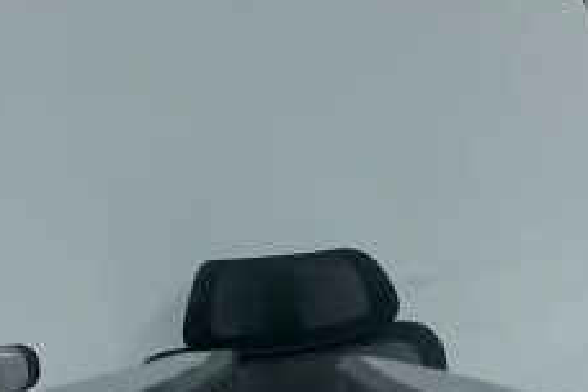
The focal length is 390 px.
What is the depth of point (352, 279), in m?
0.68
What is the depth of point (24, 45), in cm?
76.7
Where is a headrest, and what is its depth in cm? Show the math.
Position in the image: (315, 300)
Edge pixels: (284, 256), (294, 349)
Apparent size = sqrt((294 - 284)^2 + (349 - 256)^2) = 94 px
Physical size ≈ 16.5 cm
Distance from the camera = focal length * physical size / apparent size = 390 * 16.5 / 94 = 68.5 cm
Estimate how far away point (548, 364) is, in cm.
84.9
